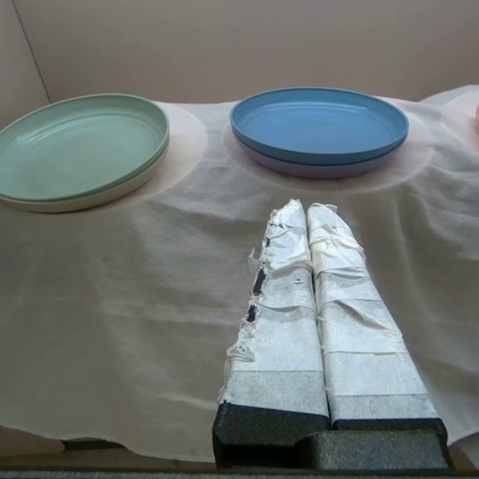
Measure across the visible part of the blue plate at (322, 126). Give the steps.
True span ≈ 19.4 cm
Edges: (232, 126), (408, 126)
Span in the image = 408 − 232 = 176 px
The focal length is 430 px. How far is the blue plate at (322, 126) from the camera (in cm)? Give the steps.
Distance = focal length × true span ÷ span in the image = 430 × 19.4 ÷ 176 = 47.4 cm
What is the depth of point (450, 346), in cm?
48.8
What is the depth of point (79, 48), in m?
0.63
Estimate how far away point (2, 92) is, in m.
0.54
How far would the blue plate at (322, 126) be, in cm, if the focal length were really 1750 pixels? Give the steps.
Distance = focal length × true span ÷ span in the image = 1750 × 19.4 ÷ 176 = 192.9 cm
